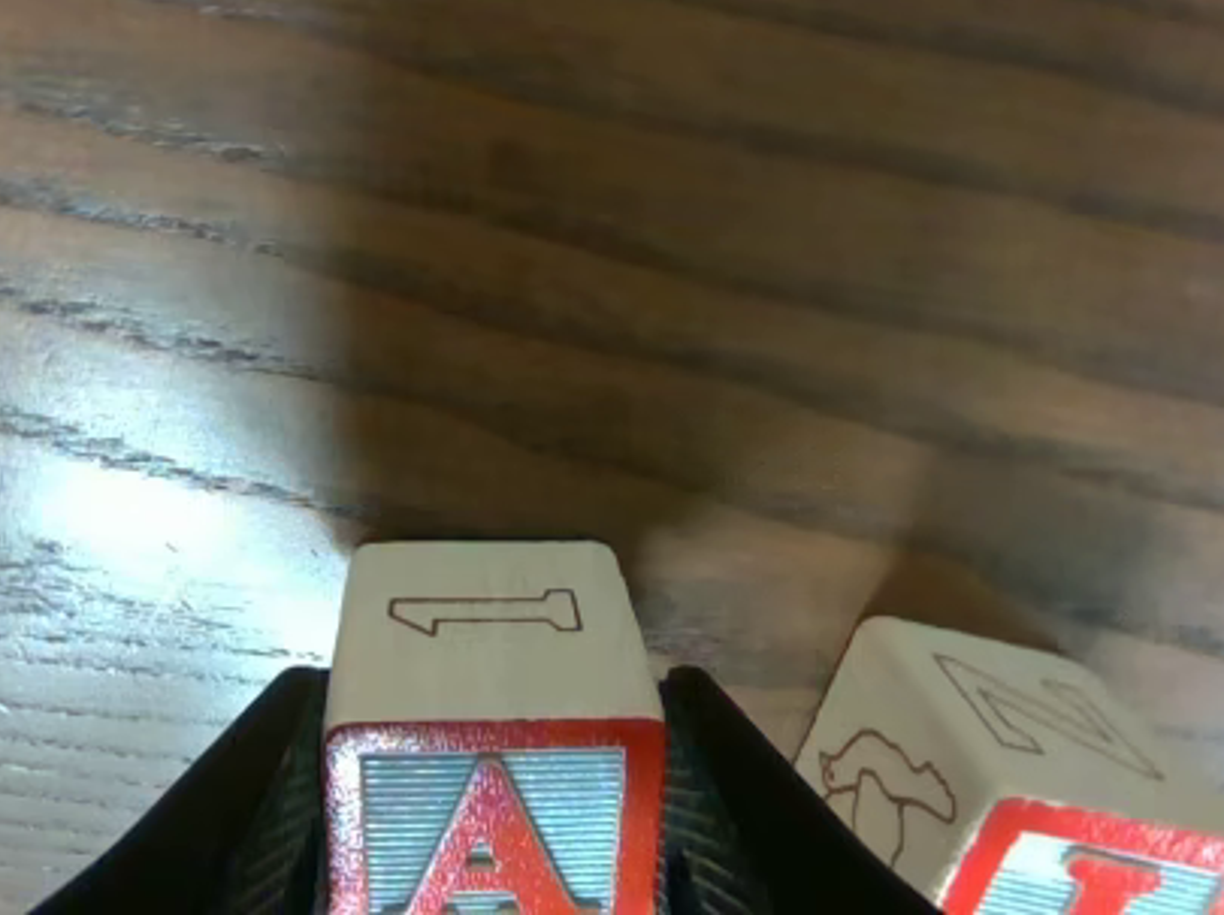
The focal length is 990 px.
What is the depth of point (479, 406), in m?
0.106
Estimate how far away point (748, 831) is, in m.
0.063
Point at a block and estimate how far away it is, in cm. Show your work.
Location: (494, 723)
Edges: (324, 729), (663, 729)
Apparent span = 663 - 324 = 339 px
Real span ≈ 2.8 cm
Distance from the camera = focal length * real span / apparent span = 990 * 2.8 / 339 = 8.2 cm
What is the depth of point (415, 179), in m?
0.099
